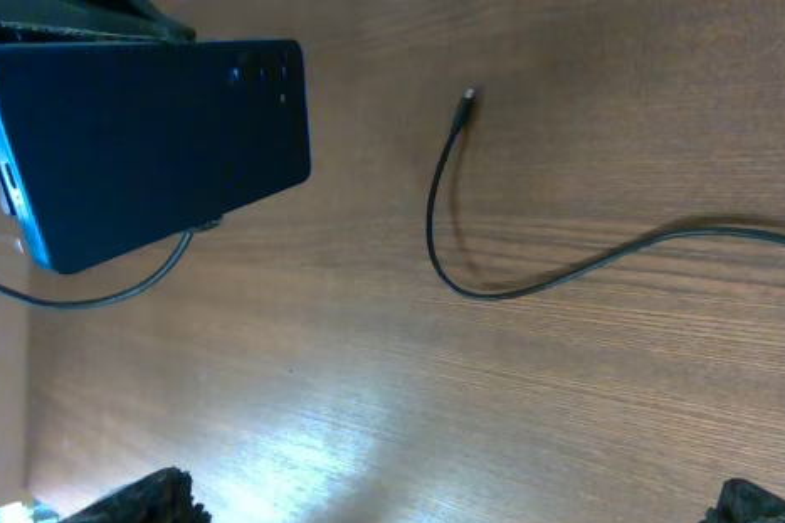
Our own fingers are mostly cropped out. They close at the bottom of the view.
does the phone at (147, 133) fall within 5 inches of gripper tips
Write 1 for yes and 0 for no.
0
